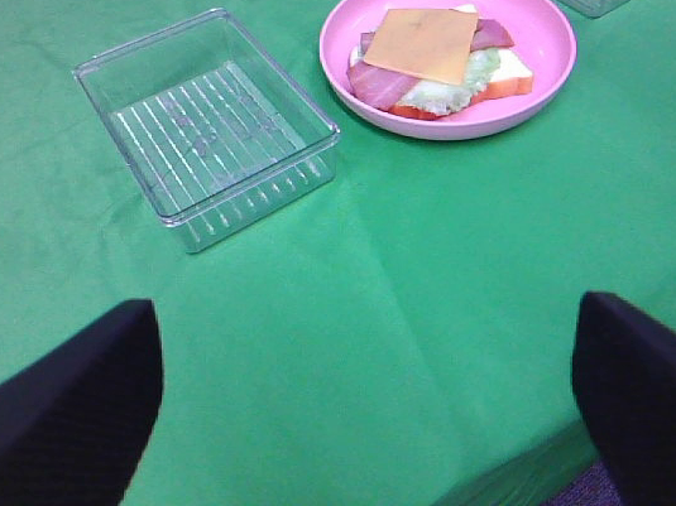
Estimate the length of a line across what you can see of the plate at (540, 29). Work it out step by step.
Real span ≈ 20.7 cm
Edges: (320, 52), (575, 52)
Apparent span = 575 - 320 = 255 px
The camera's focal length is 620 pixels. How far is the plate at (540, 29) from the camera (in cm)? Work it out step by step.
Depth = focal length * real span / apparent span = 620 * 20.7 / 255 = 50.3 cm
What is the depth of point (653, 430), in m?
0.093
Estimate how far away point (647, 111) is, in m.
0.498
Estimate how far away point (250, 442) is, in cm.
34.7
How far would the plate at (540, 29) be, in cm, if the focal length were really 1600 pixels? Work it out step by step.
Depth = focal length * real span / apparent span = 1600 * 20.7 / 255 = 129.9 cm
